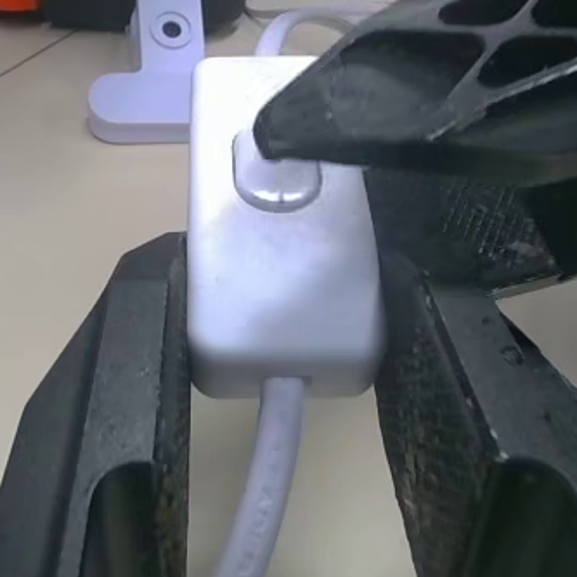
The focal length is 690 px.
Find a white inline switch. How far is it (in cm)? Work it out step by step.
Location: (281, 246)
Edge pixels: (189, 226), (371, 226)
Size in the image = 371 - 189 = 182 px
Real size ≈ 2.3 cm
Distance = focal length * real size / size in the image = 690 * 2.3 / 182 = 8.7 cm
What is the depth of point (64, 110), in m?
0.298
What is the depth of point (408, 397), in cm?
7.4
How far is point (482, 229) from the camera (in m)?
0.111
